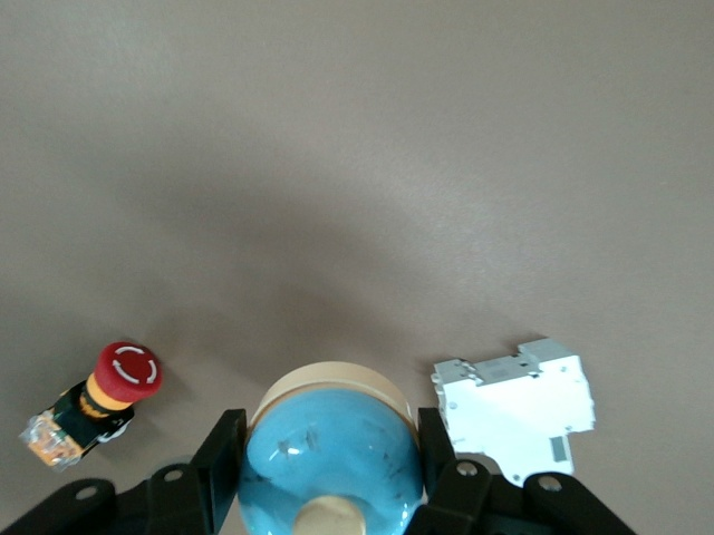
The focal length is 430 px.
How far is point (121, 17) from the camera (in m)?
0.243
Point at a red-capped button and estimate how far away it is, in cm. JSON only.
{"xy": [127, 372], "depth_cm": 24.1}
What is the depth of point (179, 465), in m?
0.116
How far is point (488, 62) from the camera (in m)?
0.240
